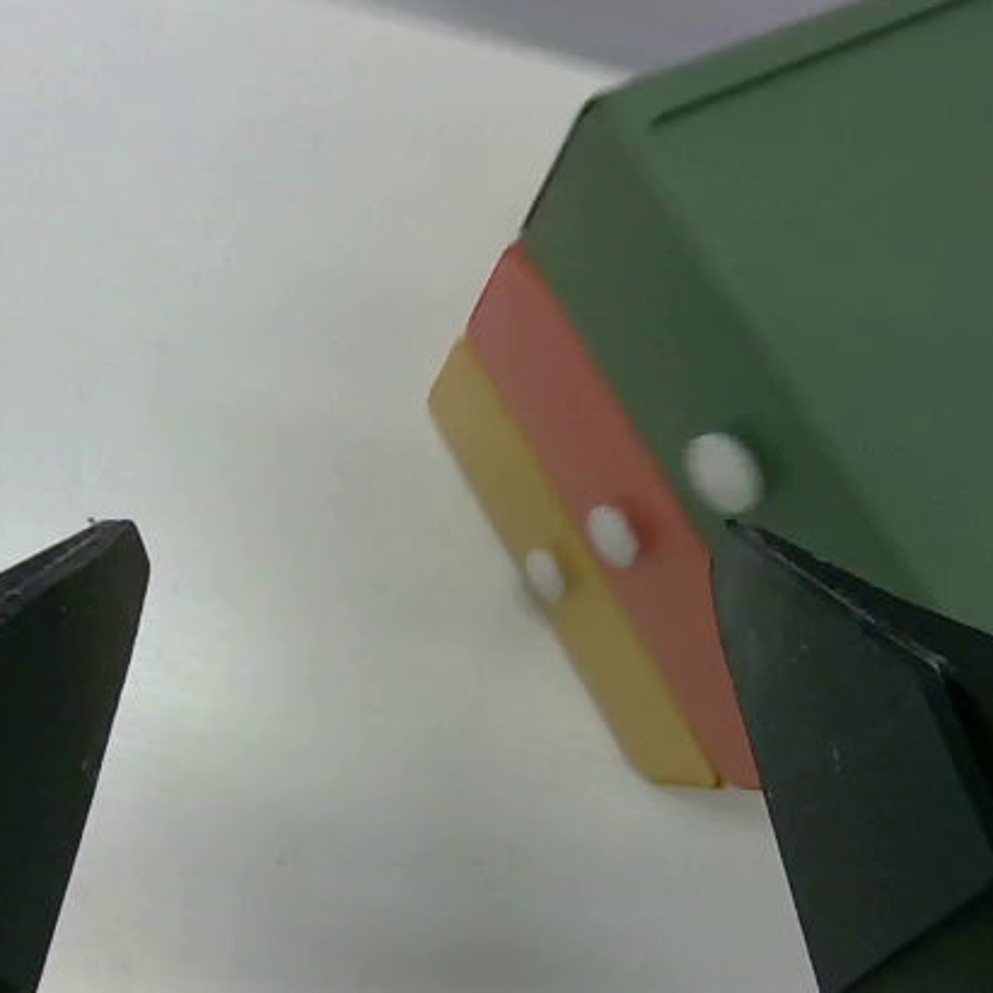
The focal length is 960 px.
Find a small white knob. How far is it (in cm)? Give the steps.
Position in the image: (716, 469)
Opposite edges: (693, 489), (756, 457)
Size in pixels = sqrt((756 - 693)^2 + (489 - 457)^2) = 71 px
Physical size ≈ 1.9 cm
Depth = focal length * physical size / size in pixels = 960 * 1.9 / 71 = 25.7 cm
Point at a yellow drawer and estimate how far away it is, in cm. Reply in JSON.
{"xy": [503, 477], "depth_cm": 37.9}
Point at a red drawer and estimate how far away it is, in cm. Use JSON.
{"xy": [564, 402], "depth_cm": 30.9}
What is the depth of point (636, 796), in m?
0.39
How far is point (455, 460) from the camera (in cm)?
41.8
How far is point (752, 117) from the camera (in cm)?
23.9
